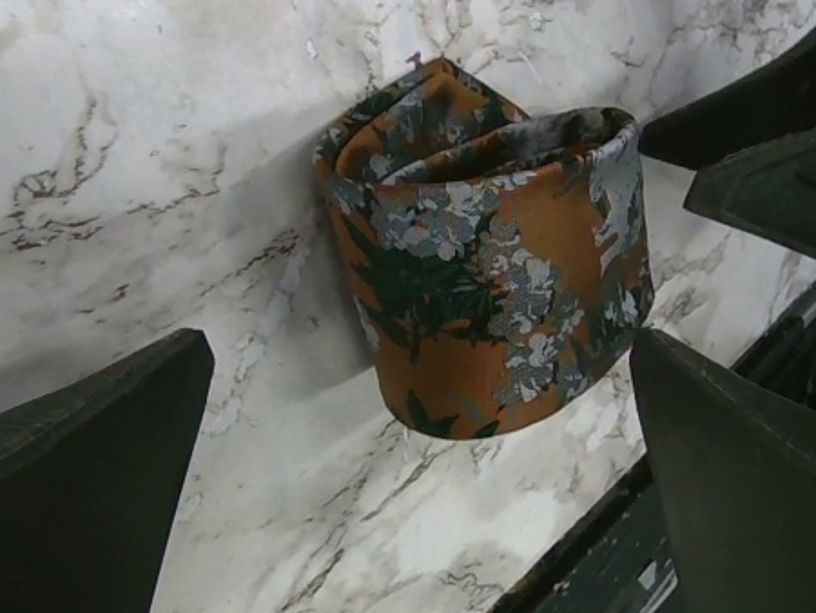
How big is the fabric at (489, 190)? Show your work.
Physical size ~ 10.7 cm
Opposite edges: (452, 63), (553, 411)
Size in pixels = sqrt((553 - 452)**2 + (411 - 63)**2) = 362 px
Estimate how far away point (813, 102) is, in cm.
30.1
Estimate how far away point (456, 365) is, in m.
0.18
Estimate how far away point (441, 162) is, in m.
0.19
